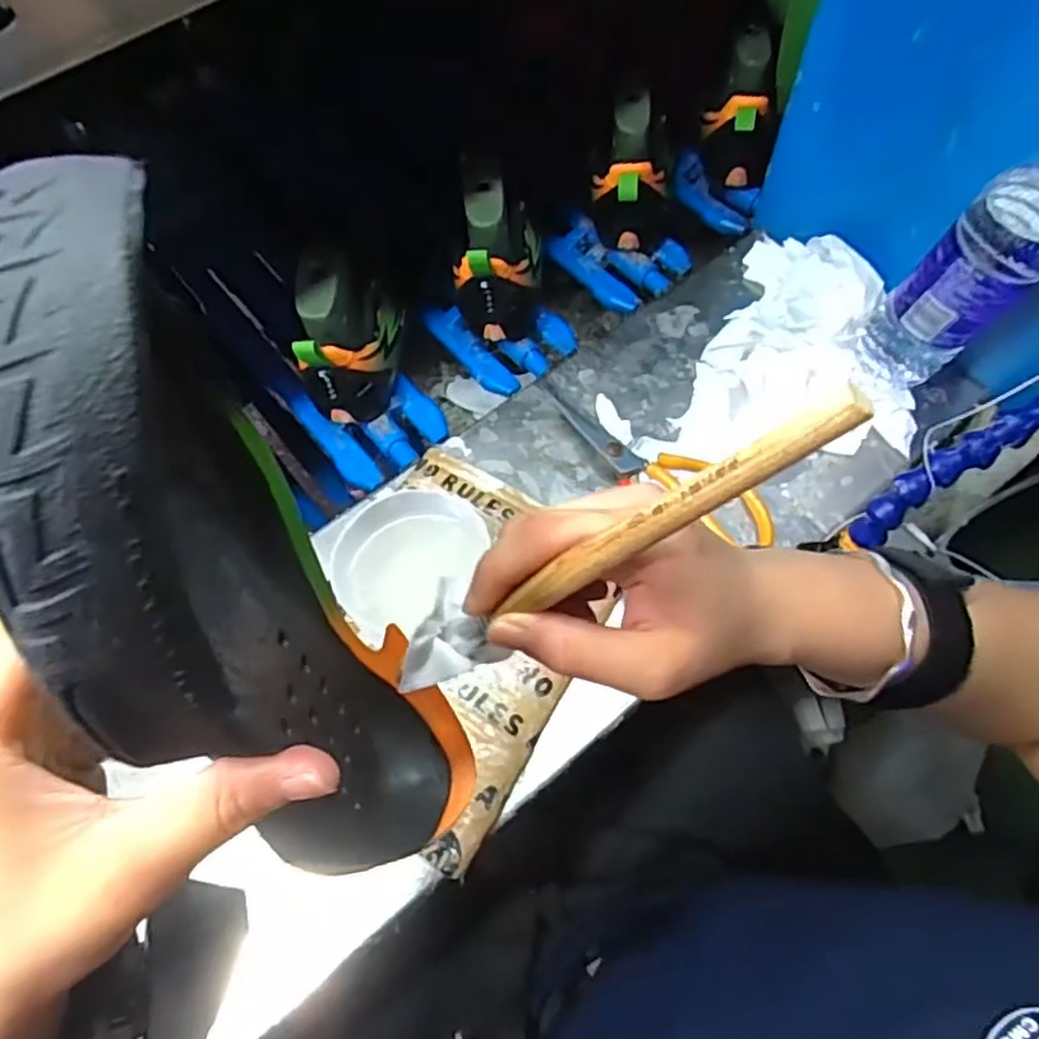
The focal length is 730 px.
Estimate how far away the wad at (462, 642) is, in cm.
26.0
